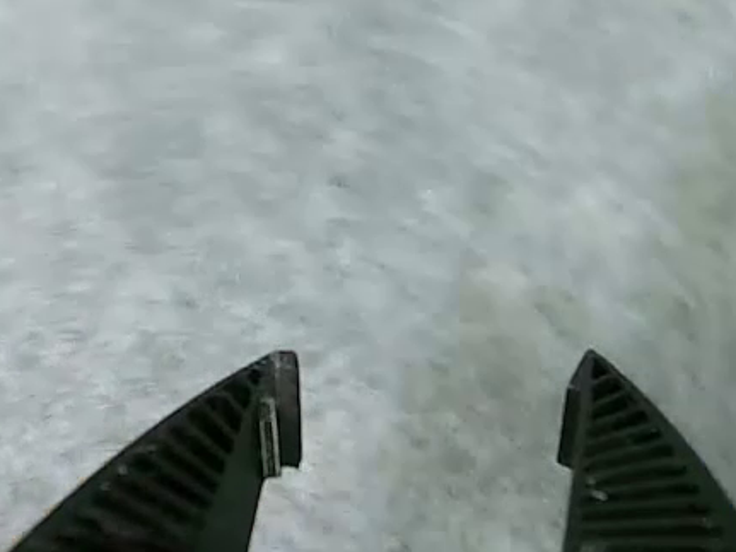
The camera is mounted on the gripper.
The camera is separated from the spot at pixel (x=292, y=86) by 175 millimeters.
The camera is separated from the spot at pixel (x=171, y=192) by 180 millimeters.
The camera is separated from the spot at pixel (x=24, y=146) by 176 millimeters.
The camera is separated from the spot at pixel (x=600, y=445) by 108 millimeters.
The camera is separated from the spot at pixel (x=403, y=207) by 182 millimeters.
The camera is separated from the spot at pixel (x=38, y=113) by 175 millimeters.
